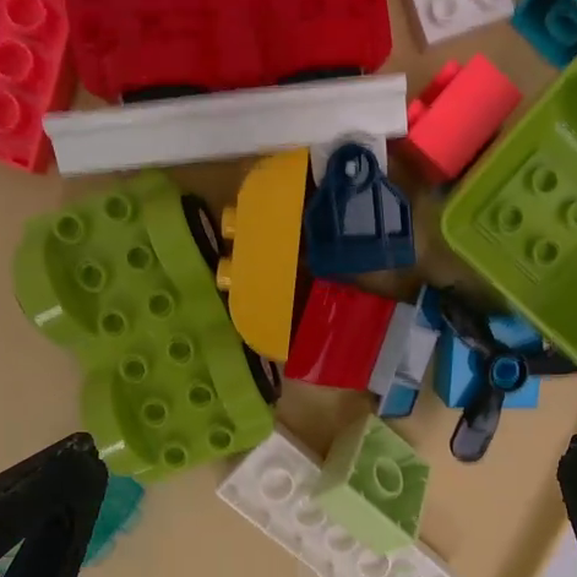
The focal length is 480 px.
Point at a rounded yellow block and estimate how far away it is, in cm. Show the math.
Location: (268, 254)
Edge pixels: (252, 347), (272, 155)
Apparent size = √((272 - 252)² + (347 - 155)²) = 193 px
Actual size ≈ 5.8 cm
Depth = focal length · actual size / apparent size = 480 · 5.8 / 193 = 14.4 cm
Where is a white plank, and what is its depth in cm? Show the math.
Location: (226, 120)
Edge pixels: (53, 146), (406, 103)
Apparent size = √((406 - 53)² + (146 - 103)²) = 356 px
Actual size ≈ 9.9 cm
Depth = focal length · actual size / apparent size = 480 · 9.9 / 356 = 13.3 cm
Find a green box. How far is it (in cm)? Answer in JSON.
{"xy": [575, 203], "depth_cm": 15.6}
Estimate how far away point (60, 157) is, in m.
0.133
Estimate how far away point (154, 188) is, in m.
0.153
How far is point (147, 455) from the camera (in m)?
0.158
